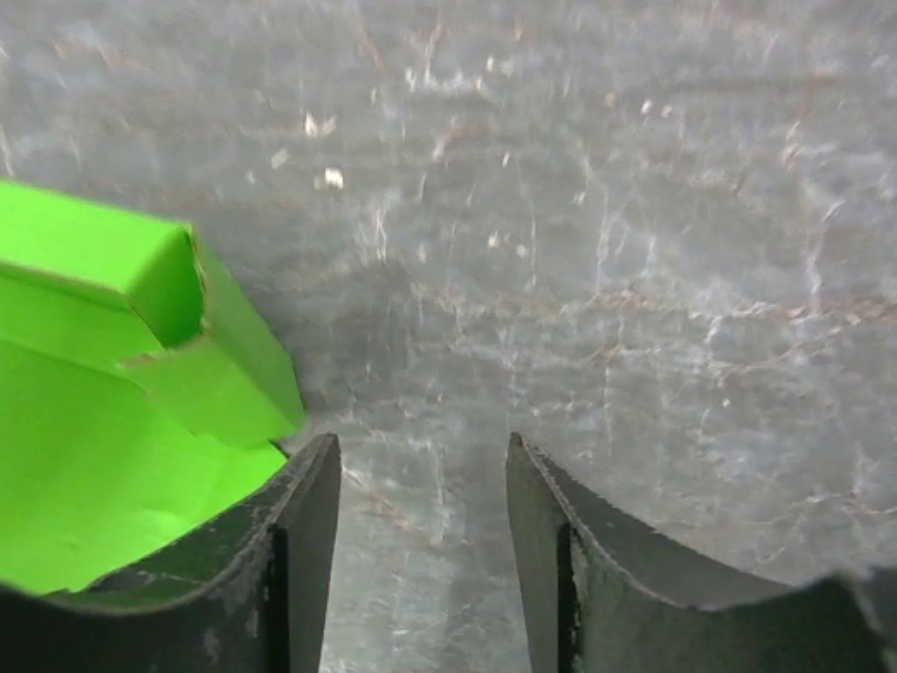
jaw tips to the lime-green thin card paper box located at (107, 398) forward along the gripper's axis - 0.058 meters.
hand lateral shift for the lime-green thin card paper box located at (107, 398) - Left: 0.107 meters.
